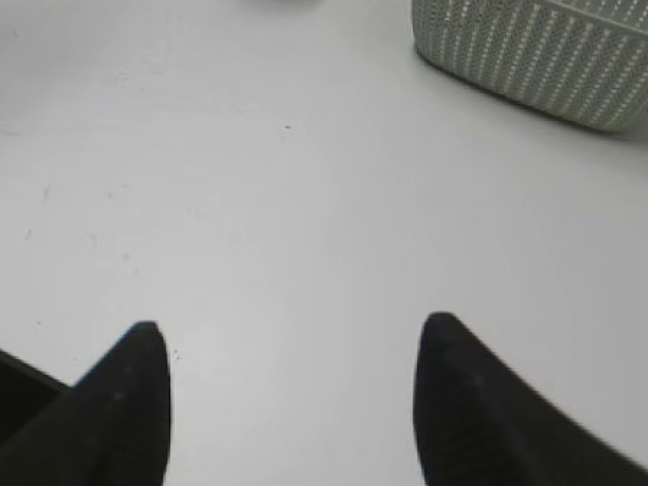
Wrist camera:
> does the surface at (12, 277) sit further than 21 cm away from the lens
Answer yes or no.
Yes.
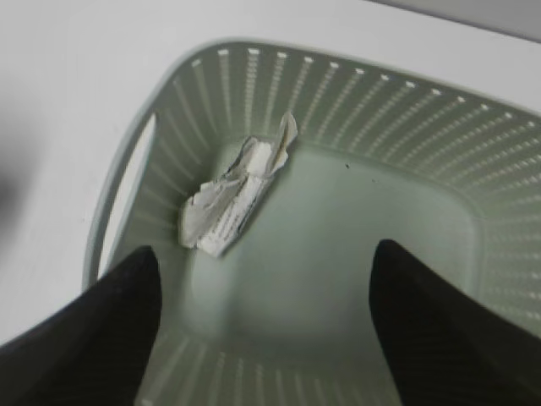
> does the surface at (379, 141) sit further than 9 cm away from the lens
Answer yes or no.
Yes.
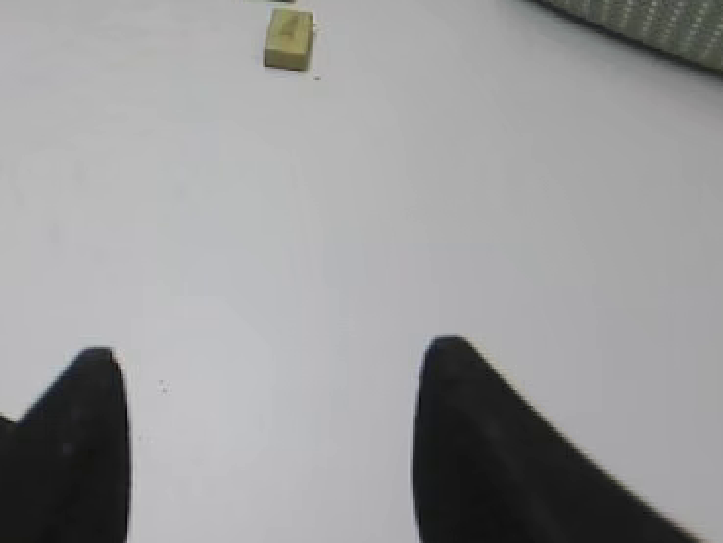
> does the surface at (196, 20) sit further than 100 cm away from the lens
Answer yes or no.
No.
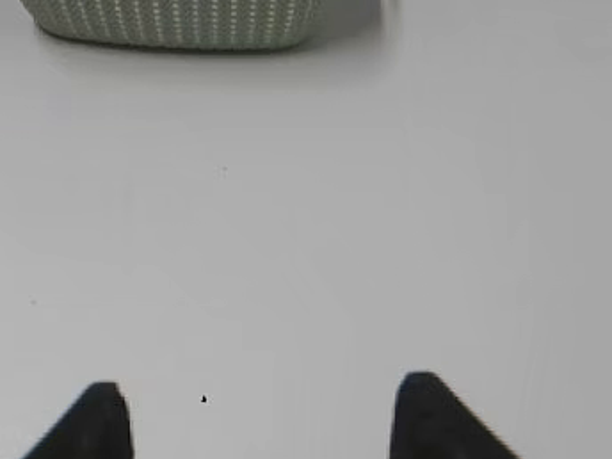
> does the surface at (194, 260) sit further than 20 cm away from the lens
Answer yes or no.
Yes.
